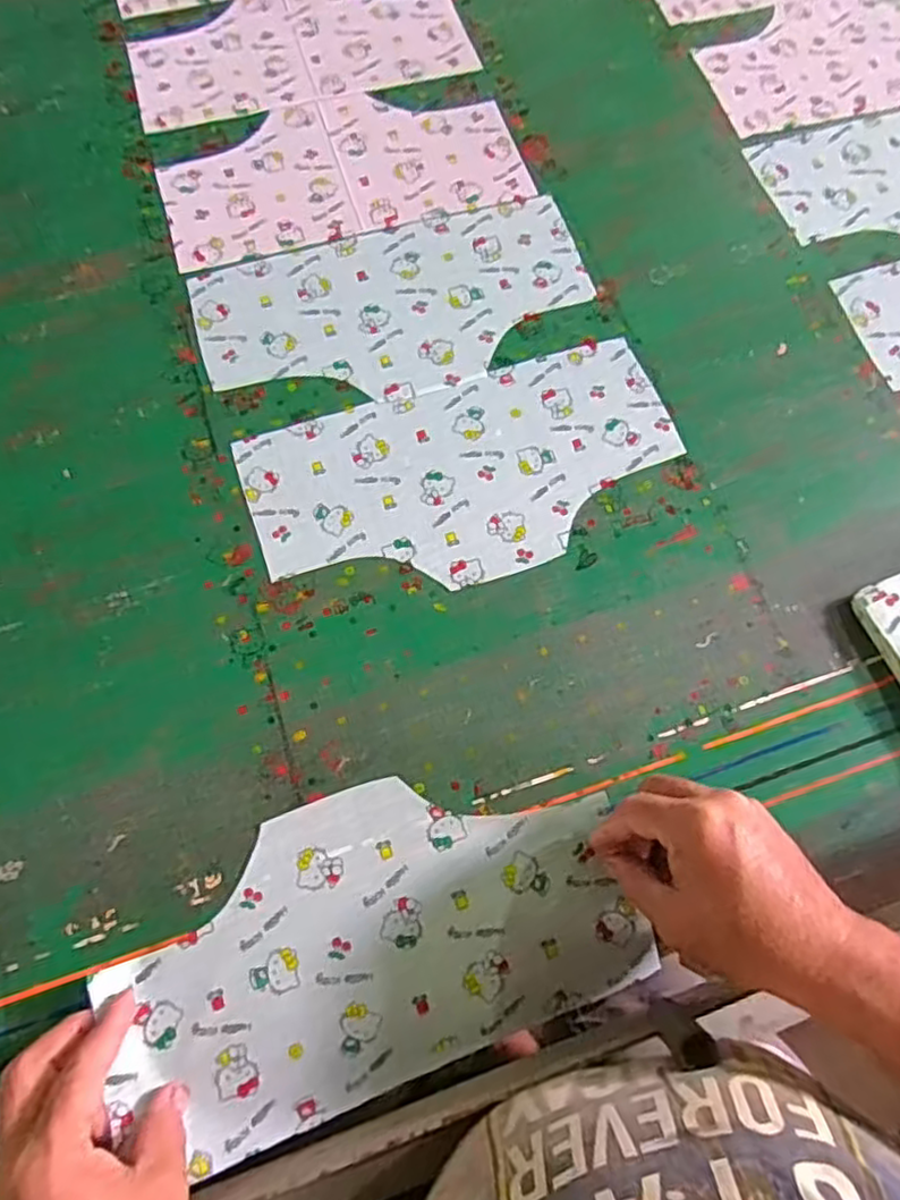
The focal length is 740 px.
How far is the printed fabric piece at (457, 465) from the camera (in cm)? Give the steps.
Endpoints: (257, 538), (674, 425)
True span ≈ 32.4 cm
Apparent span = √((674 - 257)² + (538 - 425)²) = 432 px
Depth = focal length × true span / apparent span = 740 × 32.4 / 432 = 55.5 cm
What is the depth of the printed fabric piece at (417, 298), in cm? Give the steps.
Endpoints: (203, 360), (588, 272)
True span ≈ 32.7 cm
Apparent span = √((588 - 203)² + (360 - 272)²) = 395 px
Depth = focal length × true span / apparent span = 740 × 32.7 / 395 = 61.3 cm
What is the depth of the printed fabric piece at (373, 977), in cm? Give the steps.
Endpoints: (106, 1116), (613, 883)
True span ≈ 34.2 cm
Apparent span = √((613 - 106)² + (1116 - 883)²) = 558 px
Depth = focal length × true span / apparent span = 740 × 34.2 / 558 = 45.4 cm
